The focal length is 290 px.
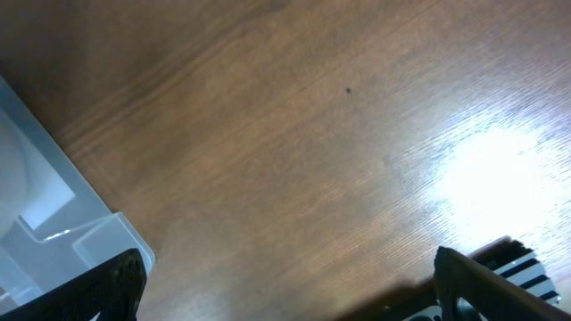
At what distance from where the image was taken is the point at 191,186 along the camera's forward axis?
30.5 cm

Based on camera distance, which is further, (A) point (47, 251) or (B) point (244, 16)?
(A) point (47, 251)

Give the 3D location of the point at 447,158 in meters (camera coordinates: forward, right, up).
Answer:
(0.281, 0.160, 0.001)

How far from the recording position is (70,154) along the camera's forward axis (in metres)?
0.31

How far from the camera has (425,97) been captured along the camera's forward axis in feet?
0.90

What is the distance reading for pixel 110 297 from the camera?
0.08 metres

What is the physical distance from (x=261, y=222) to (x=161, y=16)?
22.8 centimetres

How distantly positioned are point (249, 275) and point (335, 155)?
0.532ft

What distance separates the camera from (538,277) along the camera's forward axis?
277 millimetres

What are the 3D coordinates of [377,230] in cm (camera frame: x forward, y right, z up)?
(29.8, 9.8, -7.3)

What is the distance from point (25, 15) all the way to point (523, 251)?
0.55m

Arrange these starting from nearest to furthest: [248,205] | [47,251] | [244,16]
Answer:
[244,16]
[248,205]
[47,251]

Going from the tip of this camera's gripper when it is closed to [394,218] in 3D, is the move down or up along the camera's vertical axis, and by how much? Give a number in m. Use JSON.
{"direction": "down", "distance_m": 0.026}

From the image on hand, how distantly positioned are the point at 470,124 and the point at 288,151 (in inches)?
6.92

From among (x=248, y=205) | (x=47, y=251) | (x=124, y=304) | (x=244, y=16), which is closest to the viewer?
(x=124, y=304)

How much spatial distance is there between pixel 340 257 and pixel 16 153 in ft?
1.15

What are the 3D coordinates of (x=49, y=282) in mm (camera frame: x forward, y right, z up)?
(334, -272, -143)

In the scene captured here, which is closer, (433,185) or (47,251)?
(433,185)

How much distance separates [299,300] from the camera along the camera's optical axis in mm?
319

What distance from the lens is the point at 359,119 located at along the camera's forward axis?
0.28 meters

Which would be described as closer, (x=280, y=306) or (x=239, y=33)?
(x=239, y=33)

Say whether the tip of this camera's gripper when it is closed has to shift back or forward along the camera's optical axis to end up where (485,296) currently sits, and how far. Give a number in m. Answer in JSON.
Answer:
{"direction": "back", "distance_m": 0.024}

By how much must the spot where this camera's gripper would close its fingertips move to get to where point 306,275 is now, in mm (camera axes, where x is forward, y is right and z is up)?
(218, 26, -91)

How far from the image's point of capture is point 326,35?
270 millimetres

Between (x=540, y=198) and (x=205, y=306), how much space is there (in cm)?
36.7

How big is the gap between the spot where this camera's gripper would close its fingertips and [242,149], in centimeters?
20.9

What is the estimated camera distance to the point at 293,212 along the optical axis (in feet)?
0.99
